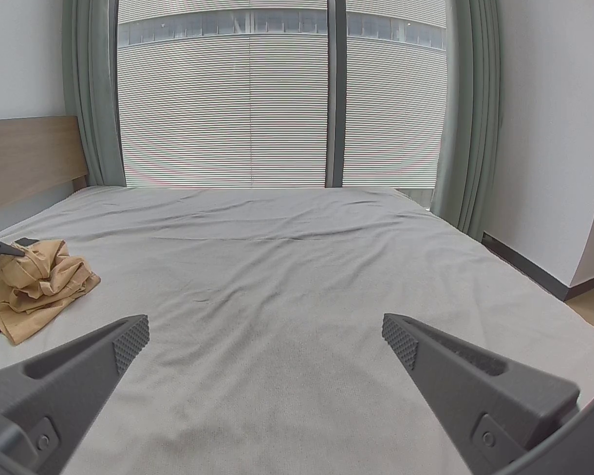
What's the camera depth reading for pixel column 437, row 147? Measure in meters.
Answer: ~1.50 m.
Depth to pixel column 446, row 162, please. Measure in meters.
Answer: ~1.43 m.
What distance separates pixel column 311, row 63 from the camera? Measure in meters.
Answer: ~1.31 m.
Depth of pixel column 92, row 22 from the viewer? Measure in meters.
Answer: ~0.82 m.
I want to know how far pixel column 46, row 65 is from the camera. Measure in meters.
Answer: ~0.80 m.
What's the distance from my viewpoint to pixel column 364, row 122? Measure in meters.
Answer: ~1.41 m.
